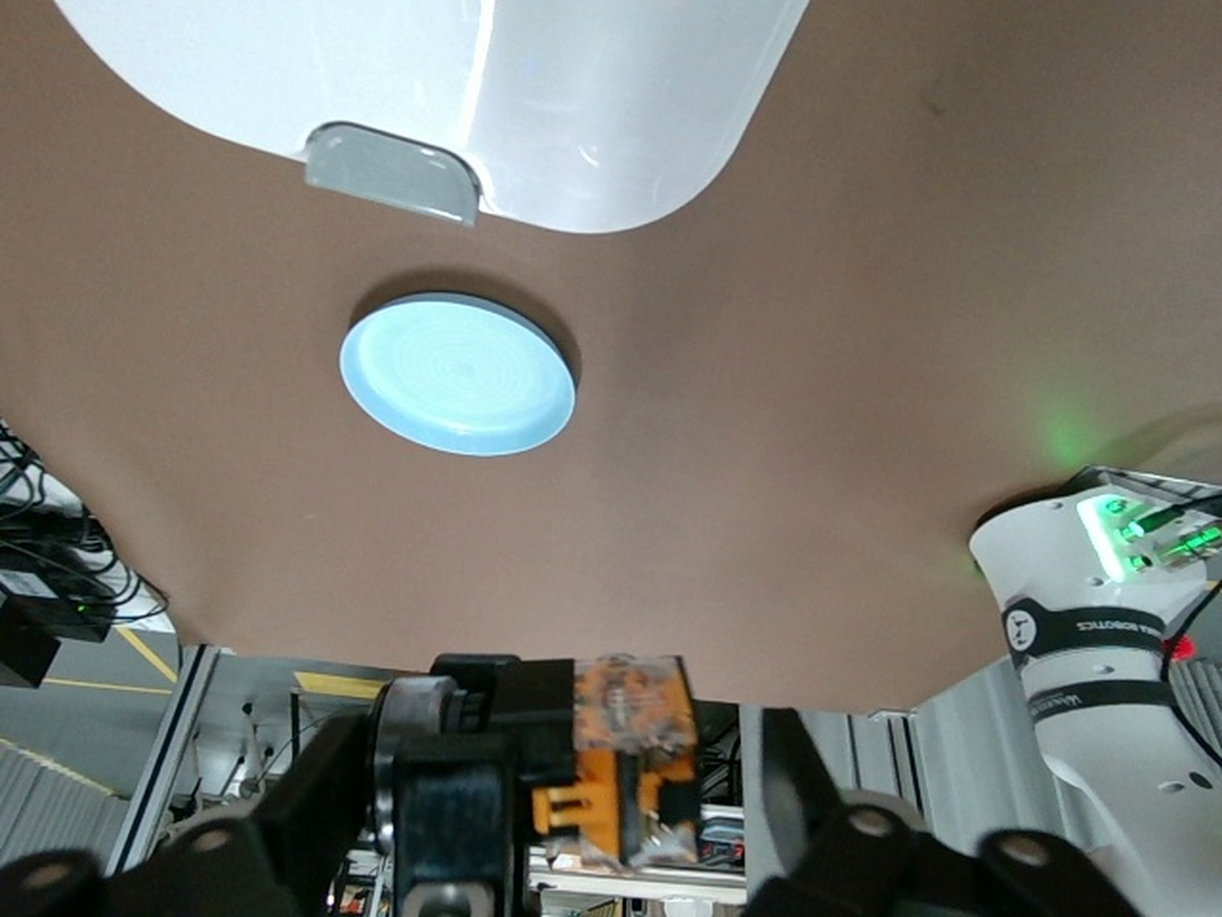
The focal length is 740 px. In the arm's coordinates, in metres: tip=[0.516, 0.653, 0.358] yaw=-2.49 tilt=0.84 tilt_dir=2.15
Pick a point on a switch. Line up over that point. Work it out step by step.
Switch: pixel (621, 763)
Where the gripper would land: (625, 174)
Error right in the picture ≈ 0.013 m
Error up in the picture ≈ 0.027 m (as if seen from straight overhead; perspective puts the point's pixel below the landing spot)
Picture right, in the arm's axes = (cos(yaw), sin(yaw)) = (cos(-2.49), sin(-2.49)) = (-0.795, -0.606)
Picture up, in the arm's axes = (-sin(yaw), cos(yaw)) = (0.606, -0.795)
Move = error right · picture right + error up · picture up = 0.013 · (-0.795, -0.606) + 0.027 · (0.606, -0.795) = (0.006, -0.029) m
Target = tip + move = (0.516, 0.653) + (0.006, -0.029) = (0.522, 0.624) m
Distance to move = √(0.006² + (-0.029)²) = 0.030 m
Lined up already (within 0.02 m)? 0.030 ≥ 0.02, so no
